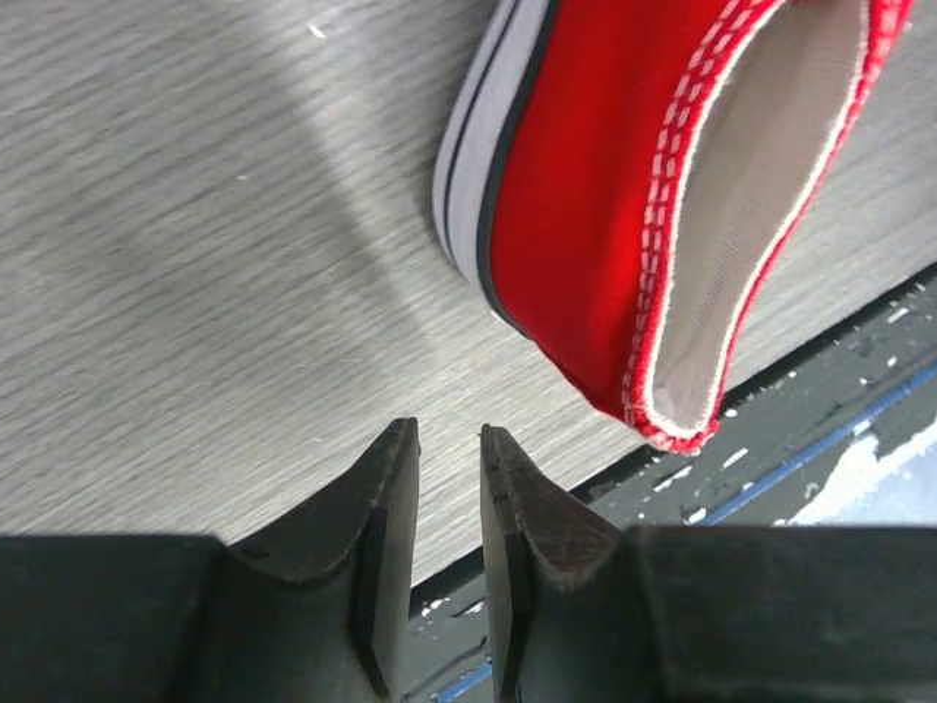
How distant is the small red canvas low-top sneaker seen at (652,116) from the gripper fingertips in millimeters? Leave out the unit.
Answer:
82
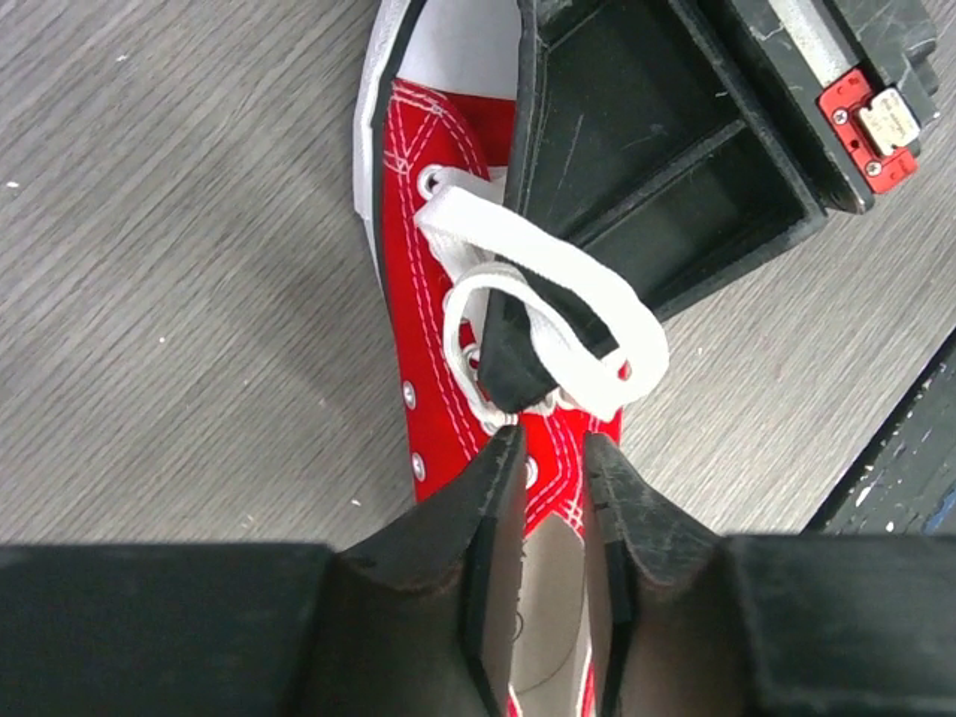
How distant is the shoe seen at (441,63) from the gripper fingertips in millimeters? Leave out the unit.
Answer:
102
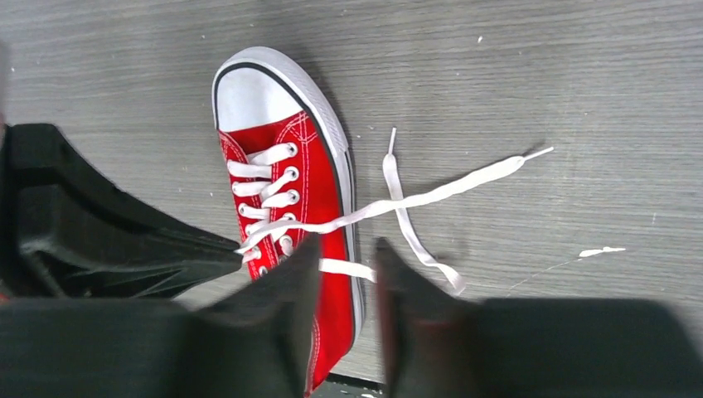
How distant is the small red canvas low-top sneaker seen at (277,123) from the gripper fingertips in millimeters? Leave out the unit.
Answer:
122
